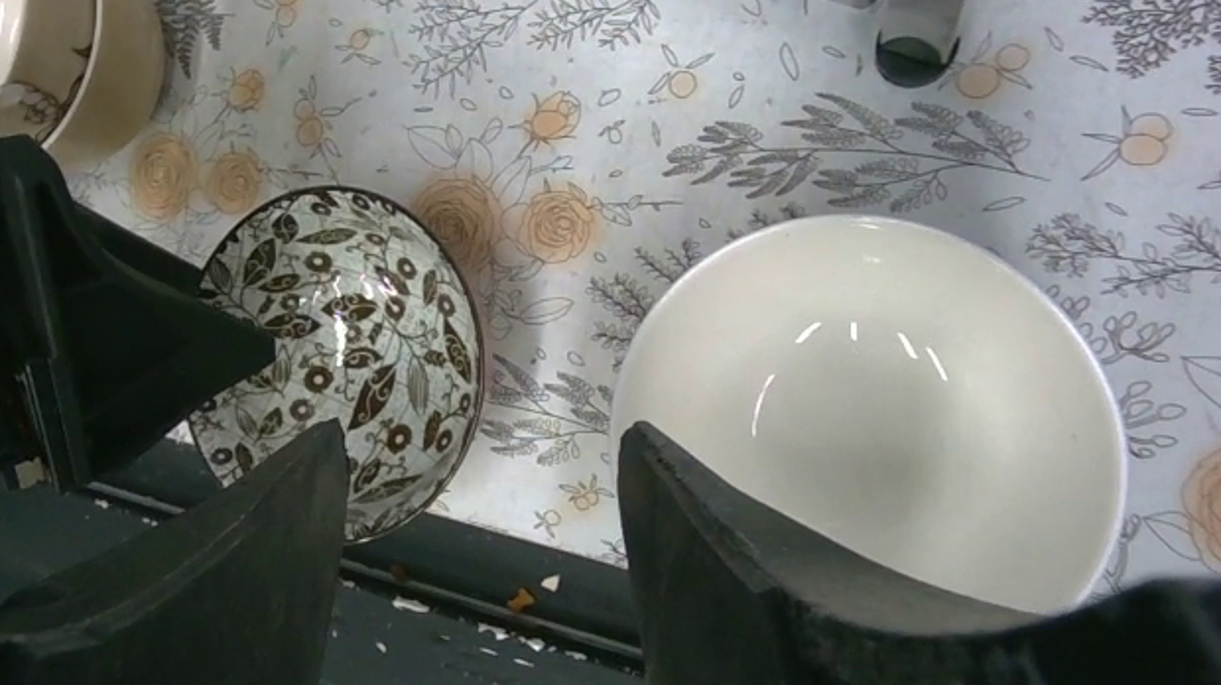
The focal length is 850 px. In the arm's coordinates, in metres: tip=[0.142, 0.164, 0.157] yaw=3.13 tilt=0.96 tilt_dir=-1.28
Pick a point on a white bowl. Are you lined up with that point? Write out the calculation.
White bowl: pixel (861, 367)
Going straight down, the gripper lands at: (662, 399)
Error right in the image ≈ 0.063 m
Error up in the image ≈ 0.012 m
Image right, in the arm's axes = (cos(yaw), sin(yaw)) = (cos(3.13), sin(3.13)) = (-1.000, 0.012)
Image up, in the arm's axes = (-sin(yaw), cos(yaw)) = (-0.012, -1.000)
Move = error right × image right + error up × image up = 0.063 × (-1.000, 0.012) + 0.012 × (-0.012, -1.000) = (-0.063, -0.011) m
Goal = tip + move = (0.142, 0.164) + (-0.063, -0.011) = (0.079, 0.153) m
Distance to move = √((-0.063)² + (-0.011)²) = 0.064 m
Lined up (within 0.02 m)? 0.064 ≥ 0.02, so no
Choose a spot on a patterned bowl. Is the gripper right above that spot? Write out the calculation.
Patterned bowl: pixel (327, 268)
Going straight down, the gripper lands at: (662, 399)
Error right in the image ≈ -0.111 m
Error up in the image ≈ 0.046 m
Image right, in the arm's axes = (cos(yaw), sin(yaw)) = (cos(3.13), sin(3.13)) = (-1.000, 0.012)
Image up, in the arm's axes = (-sin(yaw), cos(yaw)) = (-0.012, -1.000)
Move = error right × image right + error up × image up = -0.111 × (-1.000, 0.012) + 0.046 × (-0.012, -1.000) = (0.110, -0.047) m
Goal = tip + move = (0.142, 0.164) + (0.110, -0.047) = (0.252, 0.117) m
Distance to move = √(0.110² + (-0.047)²) = 0.120 m
Lined up (within 0.02 m)? 0.120 ≥ 0.02, so no
